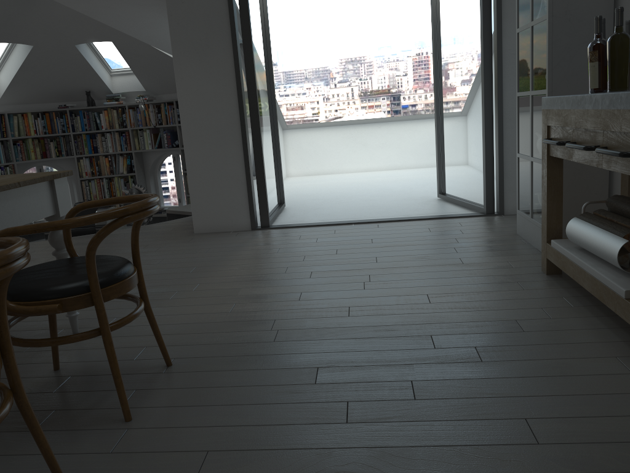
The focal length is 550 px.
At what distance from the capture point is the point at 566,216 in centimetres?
330

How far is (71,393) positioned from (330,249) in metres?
2.19

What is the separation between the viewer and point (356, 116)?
21.2 m

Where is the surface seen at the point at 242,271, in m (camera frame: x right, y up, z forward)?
(-0.47, -0.34, 3.55)

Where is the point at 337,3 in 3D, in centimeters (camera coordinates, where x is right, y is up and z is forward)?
(84, 815, 2052)

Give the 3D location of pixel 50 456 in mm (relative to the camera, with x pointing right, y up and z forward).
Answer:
(-744, -664, 1536)

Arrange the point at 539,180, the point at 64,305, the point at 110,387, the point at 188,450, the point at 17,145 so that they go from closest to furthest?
the point at 188,450 → the point at 64,305 → the point at 110,387 → the point at 17,145 → the point at 539,180

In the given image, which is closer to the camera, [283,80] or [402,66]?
[402,66]

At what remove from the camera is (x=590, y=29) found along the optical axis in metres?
3.08

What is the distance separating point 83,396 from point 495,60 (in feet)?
12.7

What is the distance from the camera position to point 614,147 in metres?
2.13

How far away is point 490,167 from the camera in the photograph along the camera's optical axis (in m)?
4.60

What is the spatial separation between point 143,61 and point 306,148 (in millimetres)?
2818

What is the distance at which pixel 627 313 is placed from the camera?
6.83 ft

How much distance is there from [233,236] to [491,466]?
11.2 feet

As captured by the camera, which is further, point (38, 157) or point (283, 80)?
point (283, 80)

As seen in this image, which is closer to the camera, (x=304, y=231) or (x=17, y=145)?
(x=304, y=231)

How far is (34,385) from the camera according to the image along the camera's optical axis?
85.6 inches

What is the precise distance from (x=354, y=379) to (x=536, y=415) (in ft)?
2.07

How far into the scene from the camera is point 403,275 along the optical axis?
3.20 m

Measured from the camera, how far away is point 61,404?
2004mm

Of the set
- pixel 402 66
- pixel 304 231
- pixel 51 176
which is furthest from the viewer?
pixel 402 66

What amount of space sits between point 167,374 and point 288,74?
20.4 meters
